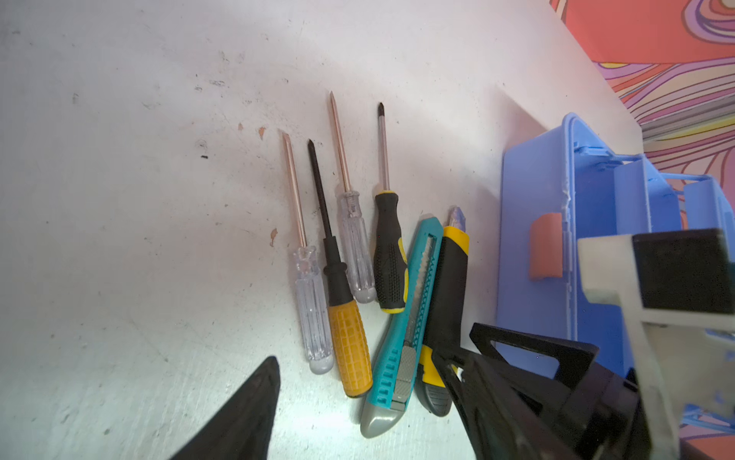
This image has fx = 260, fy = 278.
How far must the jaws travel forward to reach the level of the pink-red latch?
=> 115 mm
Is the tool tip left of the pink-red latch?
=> Yes
